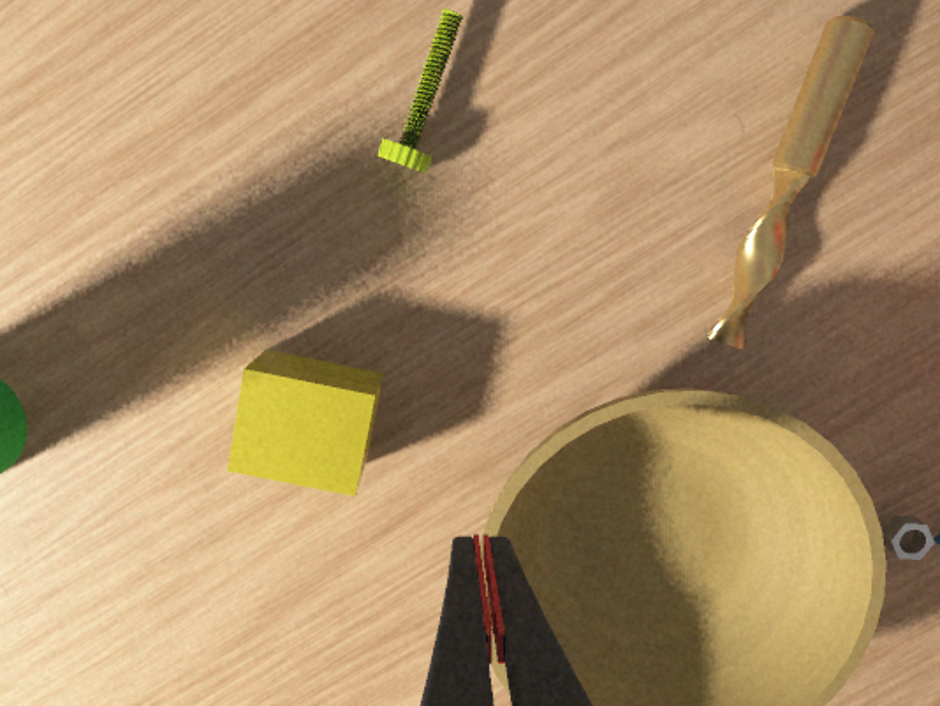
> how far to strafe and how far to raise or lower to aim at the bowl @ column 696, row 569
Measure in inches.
2.3 inches to the right / 1.0 inches down
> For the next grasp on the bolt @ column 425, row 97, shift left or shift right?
left
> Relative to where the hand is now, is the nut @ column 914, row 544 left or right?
right
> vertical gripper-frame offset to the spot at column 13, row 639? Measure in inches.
2.0 inches down
